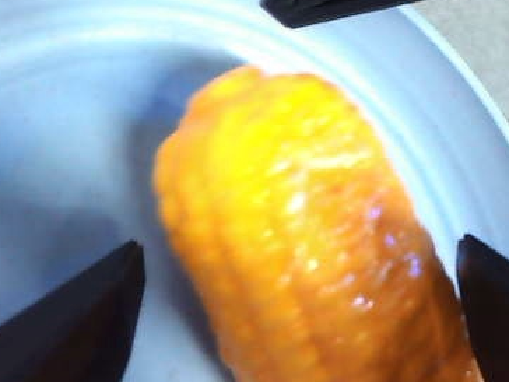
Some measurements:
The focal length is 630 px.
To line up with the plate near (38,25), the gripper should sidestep left.
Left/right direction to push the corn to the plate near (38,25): left.
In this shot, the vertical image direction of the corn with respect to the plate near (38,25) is down.
